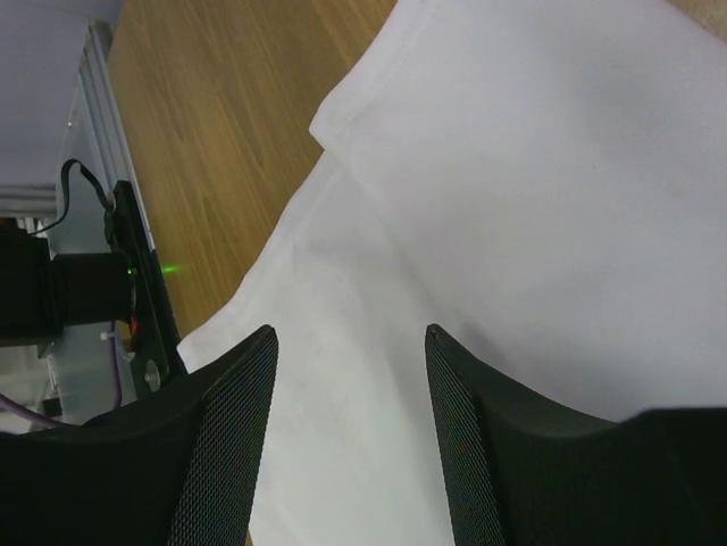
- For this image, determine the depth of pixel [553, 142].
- 13.9 centimetres.
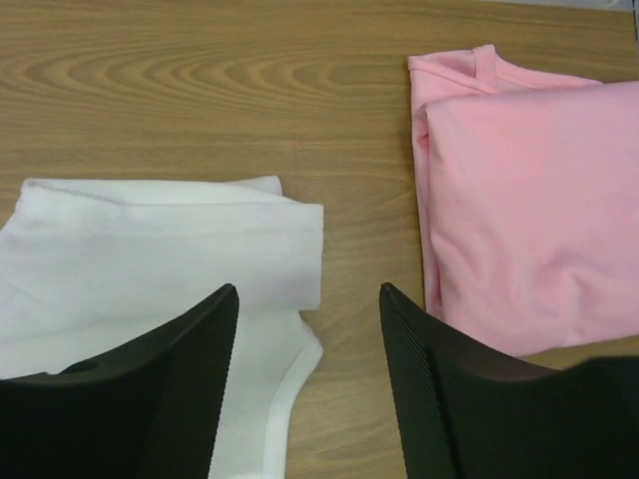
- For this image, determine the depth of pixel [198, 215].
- 23.2 centimetres.
